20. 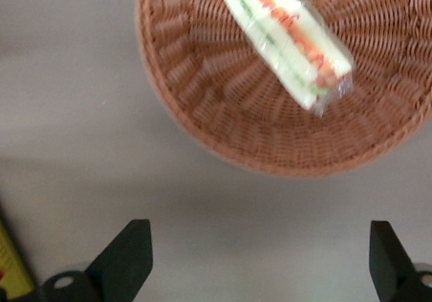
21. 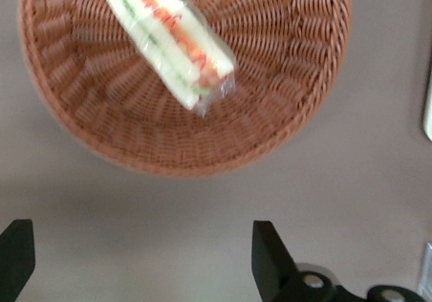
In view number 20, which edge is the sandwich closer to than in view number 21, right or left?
Right

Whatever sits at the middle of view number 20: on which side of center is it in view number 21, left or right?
Left

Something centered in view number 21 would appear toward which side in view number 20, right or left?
Right

